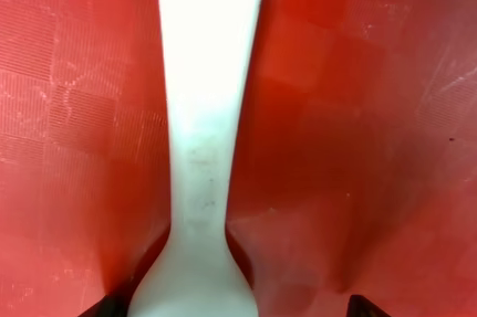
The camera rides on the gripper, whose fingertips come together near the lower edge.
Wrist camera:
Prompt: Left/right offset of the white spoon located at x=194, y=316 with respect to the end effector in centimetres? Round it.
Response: left by 1

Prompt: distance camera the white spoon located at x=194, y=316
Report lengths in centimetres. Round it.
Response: 8

